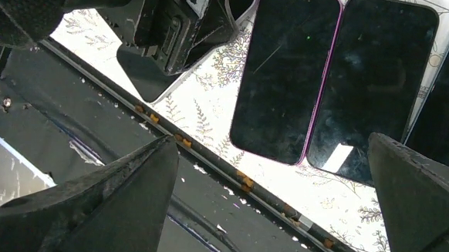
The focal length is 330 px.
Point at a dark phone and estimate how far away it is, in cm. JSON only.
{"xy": [388, 27], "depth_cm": 25.7}
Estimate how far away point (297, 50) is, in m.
0.278
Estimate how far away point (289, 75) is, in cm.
28.1
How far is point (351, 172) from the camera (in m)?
0.273
